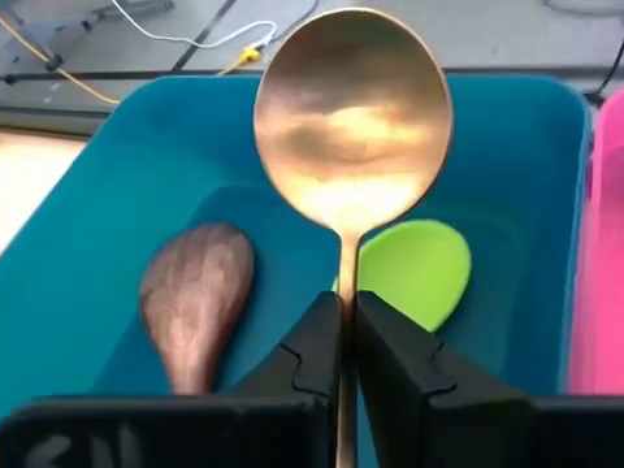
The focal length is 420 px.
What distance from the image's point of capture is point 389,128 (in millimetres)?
108

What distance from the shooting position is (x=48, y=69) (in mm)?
2511

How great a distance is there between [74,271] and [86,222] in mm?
22

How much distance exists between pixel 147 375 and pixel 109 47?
2843 mm

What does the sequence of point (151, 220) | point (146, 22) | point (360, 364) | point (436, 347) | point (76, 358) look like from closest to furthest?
1. point (436, 347)
2. point (360, 364)
3. point (76, 358)
4. point (151, 220)
5. point (146, 22)

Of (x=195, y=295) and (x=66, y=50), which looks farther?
(x=66, y=50)

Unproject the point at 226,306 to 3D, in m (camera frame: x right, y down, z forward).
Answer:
(-0.038, 0.032, 0.184)

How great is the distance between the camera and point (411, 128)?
0.108 m

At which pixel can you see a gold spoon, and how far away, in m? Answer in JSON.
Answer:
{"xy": [350, 117], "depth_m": 0.109}

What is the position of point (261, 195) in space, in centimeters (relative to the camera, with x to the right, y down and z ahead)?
(-2.8, -2.1, 23.1)

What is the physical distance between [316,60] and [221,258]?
0.377ft

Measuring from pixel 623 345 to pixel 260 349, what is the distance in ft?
0.444

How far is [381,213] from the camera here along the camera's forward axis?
4.26 inches

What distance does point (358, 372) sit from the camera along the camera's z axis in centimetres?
9.7

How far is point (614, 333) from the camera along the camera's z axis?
5.85 inches

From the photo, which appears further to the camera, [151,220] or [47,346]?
[151,220]

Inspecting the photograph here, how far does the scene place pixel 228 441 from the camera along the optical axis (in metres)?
0.035

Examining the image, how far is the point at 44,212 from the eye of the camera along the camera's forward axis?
171mm
